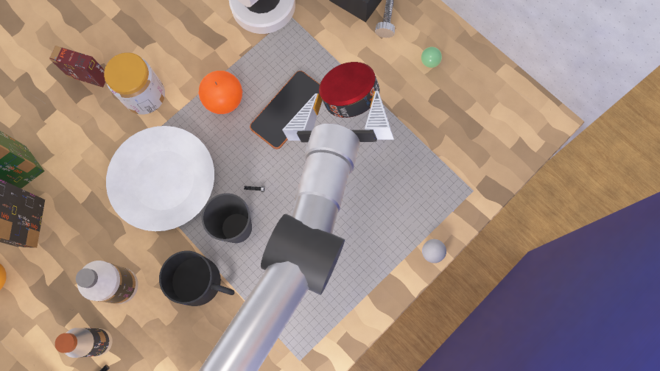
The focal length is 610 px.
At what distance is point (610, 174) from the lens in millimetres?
2080

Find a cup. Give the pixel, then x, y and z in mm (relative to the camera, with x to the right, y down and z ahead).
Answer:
(227,218), at (-190, 62, 1125)

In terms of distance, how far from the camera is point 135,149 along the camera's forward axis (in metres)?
1.151

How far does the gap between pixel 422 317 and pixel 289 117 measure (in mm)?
1058

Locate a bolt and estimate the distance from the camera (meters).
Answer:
(386, 25), 1.176 meters

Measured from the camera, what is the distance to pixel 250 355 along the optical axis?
2.242ft

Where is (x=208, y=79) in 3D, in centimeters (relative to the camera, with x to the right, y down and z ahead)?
(-22.2, -19.4, 111.9)

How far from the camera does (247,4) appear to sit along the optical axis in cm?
111.2

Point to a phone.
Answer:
(283, 109)

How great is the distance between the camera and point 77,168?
1160mm

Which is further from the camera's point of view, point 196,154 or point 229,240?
point 196,154

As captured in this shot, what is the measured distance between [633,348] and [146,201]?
0.833 meters

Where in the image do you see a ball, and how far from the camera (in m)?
(431, 57), 1.158 m

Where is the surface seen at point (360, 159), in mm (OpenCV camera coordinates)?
(58, -49, 1151)

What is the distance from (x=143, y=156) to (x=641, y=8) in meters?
0.867

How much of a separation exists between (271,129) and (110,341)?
1.569 feet

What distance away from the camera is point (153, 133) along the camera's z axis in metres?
1.152

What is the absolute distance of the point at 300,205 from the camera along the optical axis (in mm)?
766

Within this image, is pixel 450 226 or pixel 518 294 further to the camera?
pixel 518 294

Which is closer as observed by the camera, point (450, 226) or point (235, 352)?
point (235, 352)

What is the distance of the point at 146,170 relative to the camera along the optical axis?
1151mm
